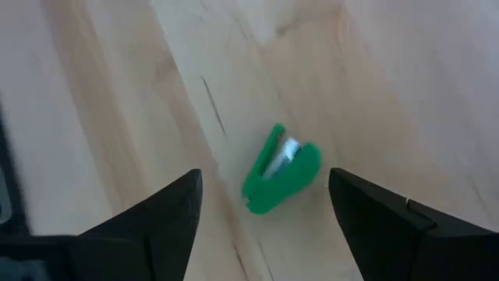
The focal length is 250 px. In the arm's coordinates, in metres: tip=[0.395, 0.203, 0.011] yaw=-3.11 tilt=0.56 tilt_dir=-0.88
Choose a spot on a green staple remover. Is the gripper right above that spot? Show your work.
Green staple remover: pixel (281, 168)
Spot straight below the gripper: (272, 183)
Error right in the image ~ 0.003 m
Error up in the image ~ 0.006 m
Image right, in the arm's axes = (cos(yaw), sin(yaw)) = (cos(-3.11), sin(-3.11)) = (-1.000, -0.032)
Image up, in the arm's axes = (-sin(yaw), cos(yaw)) = (0.032, -1.000)
Move = error right * image right + error up * image up = 0.003 * (-1.000, -0.032) + 0.006 * (0.032, -1.000) = (-0.003, -0.006) m
New position = tip + move = (0.395, 0.203) + (-0.003, -0.006) = (0.392, 0.197) m
Distance to move = sqrt((-0.003)**2 + (-0.006)**2) = 0.007 m
Lined up (within 0.02 m)? 0.007 < 0.02, so yes
